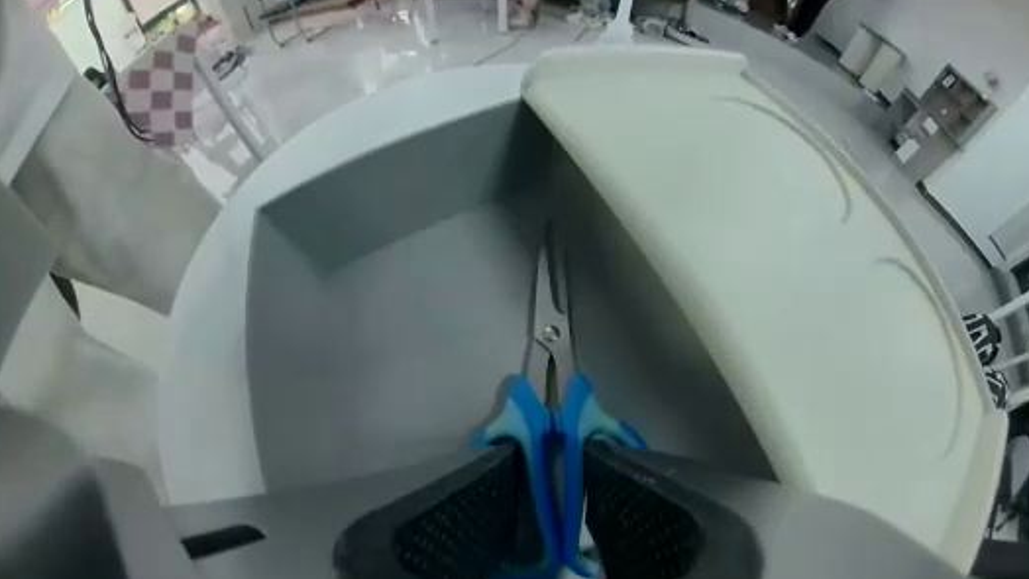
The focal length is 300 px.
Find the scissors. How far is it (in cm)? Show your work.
Pixel: (548, 403)
Endpoints: (504, 396), (643, 441)
Span in the image = √((643 - 504)² + (441 - 396)²) = 146 px
Physical span ≈ 5.6 cm
Distance from the camera = focal length × physical span / span in the image = 300 × 5.6 / 146 = 11.5 cm
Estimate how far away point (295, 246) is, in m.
0.109
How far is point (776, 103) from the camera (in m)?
0.119
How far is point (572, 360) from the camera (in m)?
0.123
